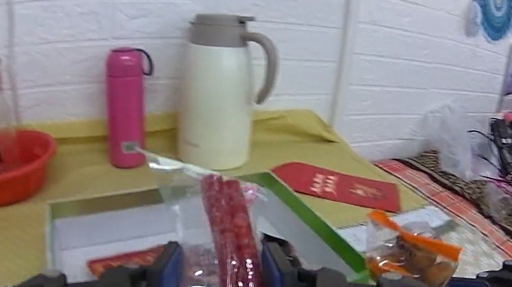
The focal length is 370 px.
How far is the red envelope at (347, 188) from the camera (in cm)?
63.8
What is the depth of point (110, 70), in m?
0.555
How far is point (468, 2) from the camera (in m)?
0.868
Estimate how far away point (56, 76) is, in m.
0.584
